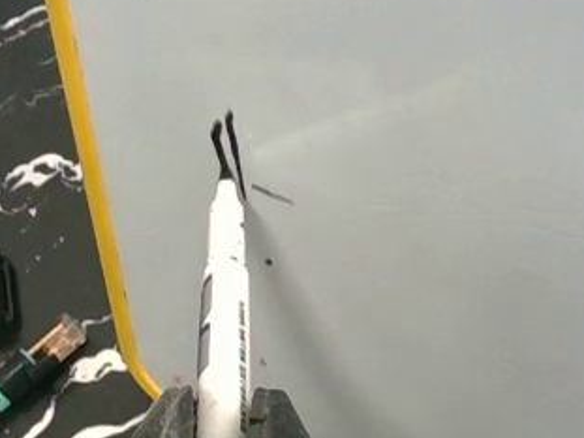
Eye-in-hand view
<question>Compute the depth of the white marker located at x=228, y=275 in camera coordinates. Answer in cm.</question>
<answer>16.6 cm</answer>
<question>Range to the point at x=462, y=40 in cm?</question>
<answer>16.2 cm</answer>
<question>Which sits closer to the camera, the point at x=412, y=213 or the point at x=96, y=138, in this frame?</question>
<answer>the point at x=412, y=213</answer>
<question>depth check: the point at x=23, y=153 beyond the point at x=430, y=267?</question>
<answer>yes</answer>
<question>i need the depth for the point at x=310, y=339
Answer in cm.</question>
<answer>23.0 cm</answer>
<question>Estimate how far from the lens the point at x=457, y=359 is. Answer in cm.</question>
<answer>20.8 cm</answer>
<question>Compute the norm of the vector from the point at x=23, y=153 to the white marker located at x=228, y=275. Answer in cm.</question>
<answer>24.0 cm</answer>
